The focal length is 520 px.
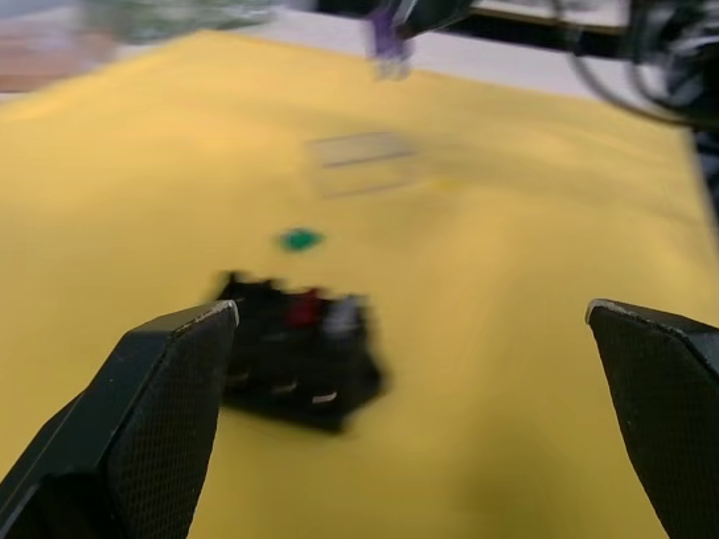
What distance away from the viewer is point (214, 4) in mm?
726

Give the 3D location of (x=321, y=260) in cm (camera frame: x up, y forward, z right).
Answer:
(0.5, 27.9, -2.0)

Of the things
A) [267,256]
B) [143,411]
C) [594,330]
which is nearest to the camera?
[143,411]

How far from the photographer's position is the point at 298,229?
30.4 cm

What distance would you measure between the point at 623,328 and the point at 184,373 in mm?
73

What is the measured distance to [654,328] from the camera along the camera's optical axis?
79 mm

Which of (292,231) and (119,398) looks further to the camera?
(292,231)

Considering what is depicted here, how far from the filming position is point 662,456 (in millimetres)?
75

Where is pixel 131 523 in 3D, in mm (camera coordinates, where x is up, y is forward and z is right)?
(-30, 60, -27)

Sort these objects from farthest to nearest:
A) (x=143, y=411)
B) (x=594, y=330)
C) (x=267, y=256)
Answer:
1. (x=267, y=256)
2. (x=594, y=330)
3. (x=143, y=411)

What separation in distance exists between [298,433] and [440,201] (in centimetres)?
18.7

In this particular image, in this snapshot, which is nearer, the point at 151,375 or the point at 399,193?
the point at 151,375

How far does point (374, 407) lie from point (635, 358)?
13.2 cm

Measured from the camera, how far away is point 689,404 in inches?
2.74

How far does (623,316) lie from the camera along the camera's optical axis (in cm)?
9.0

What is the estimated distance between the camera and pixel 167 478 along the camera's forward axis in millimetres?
69

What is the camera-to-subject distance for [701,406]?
6.7cm

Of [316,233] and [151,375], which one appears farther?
[316,233]

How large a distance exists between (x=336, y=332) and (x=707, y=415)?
12.6 cm

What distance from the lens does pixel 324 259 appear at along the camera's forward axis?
0.280 meters

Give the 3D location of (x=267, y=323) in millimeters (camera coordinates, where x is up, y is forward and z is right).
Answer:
(-19, 186, -33)

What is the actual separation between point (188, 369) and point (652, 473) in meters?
0.072

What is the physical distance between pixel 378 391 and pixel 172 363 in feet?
0.449
